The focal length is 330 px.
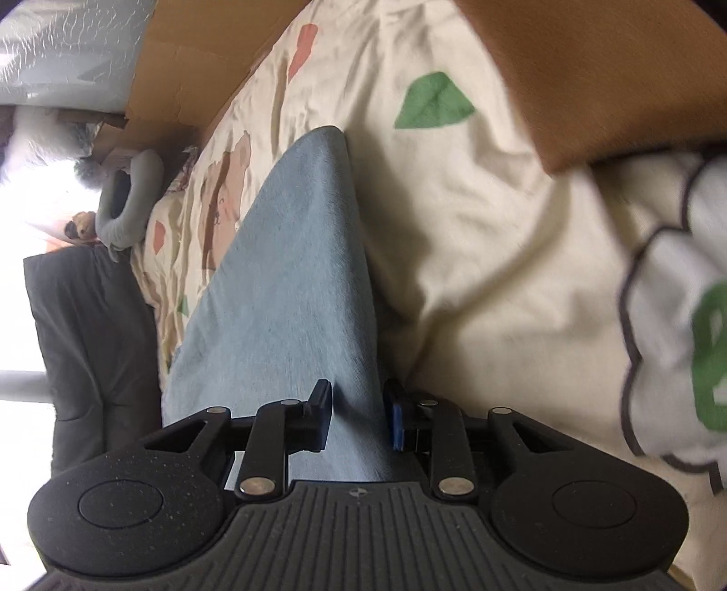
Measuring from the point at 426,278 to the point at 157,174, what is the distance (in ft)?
2.662

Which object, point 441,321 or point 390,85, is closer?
point 441,321

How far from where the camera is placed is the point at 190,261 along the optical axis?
22.54 inches

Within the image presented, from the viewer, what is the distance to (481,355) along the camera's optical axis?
0.436 feet

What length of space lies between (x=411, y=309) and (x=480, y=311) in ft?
0.131

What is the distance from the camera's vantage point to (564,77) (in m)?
0.071

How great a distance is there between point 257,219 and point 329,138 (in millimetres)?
86

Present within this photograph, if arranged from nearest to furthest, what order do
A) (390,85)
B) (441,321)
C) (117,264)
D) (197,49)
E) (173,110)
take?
(441,321), (390,85), (197,49), (173,110), (117,264)

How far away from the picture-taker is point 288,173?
0.696 ft

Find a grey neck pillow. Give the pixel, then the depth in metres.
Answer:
(132,200), 0.663 metres

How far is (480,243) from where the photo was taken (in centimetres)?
13.6

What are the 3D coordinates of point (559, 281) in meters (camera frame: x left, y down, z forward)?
(-0.072, -0.009, 0.107)

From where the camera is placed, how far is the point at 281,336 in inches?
8.66

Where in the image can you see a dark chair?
(91, 341)

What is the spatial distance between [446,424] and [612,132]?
3.84 inches

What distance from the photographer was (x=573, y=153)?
0.082 m

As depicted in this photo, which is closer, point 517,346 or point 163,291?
point 517,346

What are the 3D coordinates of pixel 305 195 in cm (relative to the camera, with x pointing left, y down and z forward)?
(3.3, -6.9, 19.8)

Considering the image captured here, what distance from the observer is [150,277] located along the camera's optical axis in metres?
0.751
